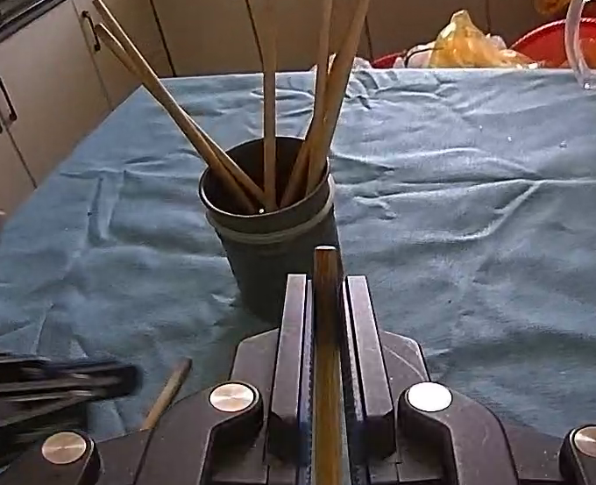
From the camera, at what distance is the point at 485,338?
0.322 m

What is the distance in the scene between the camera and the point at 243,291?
14.63 inches

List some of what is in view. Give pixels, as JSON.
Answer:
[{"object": "loose chopstick", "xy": [165, 396]}]

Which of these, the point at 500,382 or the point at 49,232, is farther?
the point at 49,232

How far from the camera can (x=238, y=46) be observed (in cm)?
169.0

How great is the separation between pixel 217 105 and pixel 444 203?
330mm

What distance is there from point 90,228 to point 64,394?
0.300 m

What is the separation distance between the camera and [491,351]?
316mm

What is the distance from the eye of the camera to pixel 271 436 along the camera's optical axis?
0.252 ft

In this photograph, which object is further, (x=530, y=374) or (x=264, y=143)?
(x=264, y=143)

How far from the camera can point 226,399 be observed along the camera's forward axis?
0.260ft

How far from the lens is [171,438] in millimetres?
70

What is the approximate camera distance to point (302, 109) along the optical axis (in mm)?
586

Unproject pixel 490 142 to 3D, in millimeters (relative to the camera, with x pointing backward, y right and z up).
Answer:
(-473, 180, 89)

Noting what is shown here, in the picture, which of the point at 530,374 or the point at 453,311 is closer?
the point at 530,374

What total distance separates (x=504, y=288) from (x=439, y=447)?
0.995ft

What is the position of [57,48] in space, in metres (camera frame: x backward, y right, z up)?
(-1.294, -0.664, 0.503)

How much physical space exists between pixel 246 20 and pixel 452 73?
1.206 m
